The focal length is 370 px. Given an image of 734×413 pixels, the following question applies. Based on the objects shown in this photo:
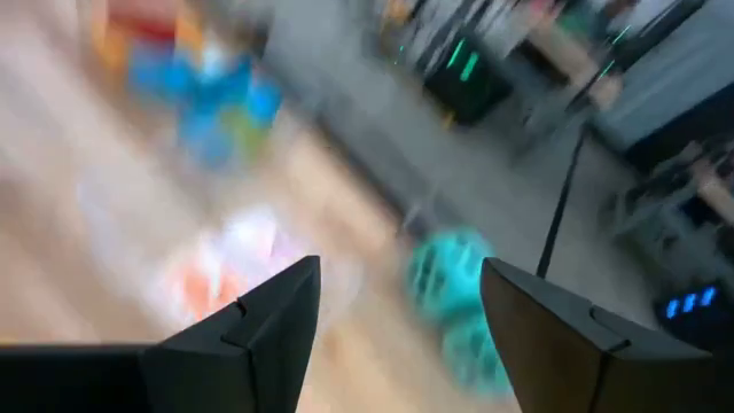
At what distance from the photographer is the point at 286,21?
2.481 metres

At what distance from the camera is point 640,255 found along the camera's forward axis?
3357mm

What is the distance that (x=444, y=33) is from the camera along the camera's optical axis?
293.7 centimetres

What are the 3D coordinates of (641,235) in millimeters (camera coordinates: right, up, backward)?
(2339, -239, -3146)

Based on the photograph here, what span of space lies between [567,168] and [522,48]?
1508 mm

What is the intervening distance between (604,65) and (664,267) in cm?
187.0

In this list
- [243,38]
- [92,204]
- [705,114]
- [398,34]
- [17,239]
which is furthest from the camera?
[705,114]

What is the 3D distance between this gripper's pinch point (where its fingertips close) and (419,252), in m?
0.342

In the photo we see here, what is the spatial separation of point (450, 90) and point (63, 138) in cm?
277.5

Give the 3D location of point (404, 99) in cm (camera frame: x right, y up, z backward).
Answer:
(27.8, 79.6, -274.5)

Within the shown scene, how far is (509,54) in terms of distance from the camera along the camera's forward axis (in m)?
2.819

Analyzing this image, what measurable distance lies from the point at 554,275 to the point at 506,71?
1447mm

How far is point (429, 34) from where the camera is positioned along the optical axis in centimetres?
350.2

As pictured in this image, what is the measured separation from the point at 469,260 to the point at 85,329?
362mm

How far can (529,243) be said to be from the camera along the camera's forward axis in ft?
8.229

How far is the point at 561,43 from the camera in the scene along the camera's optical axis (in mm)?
2528

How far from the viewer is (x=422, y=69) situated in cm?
310.7

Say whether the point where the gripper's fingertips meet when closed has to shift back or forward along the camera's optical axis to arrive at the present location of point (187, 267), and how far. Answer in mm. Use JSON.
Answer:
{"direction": "forward", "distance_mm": 188}

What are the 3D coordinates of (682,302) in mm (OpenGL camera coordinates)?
(2428, -726, -2840)

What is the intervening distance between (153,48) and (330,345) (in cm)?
37.6

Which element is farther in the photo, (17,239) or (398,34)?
(398,34)

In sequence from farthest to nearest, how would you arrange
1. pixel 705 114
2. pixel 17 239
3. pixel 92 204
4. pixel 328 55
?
1. pixel 705 114
2. pixel 328 55
3. pixel 92 204
4. pixel 17 239

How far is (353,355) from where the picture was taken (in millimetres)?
379

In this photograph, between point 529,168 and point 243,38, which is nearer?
point 243,38

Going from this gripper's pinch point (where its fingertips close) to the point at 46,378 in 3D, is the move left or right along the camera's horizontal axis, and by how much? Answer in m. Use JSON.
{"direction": "left", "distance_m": 0.042}

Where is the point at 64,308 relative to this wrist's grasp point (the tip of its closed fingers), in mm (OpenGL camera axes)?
(-233, -56, -164)

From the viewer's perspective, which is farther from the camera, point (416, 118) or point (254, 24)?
point (416, 118)
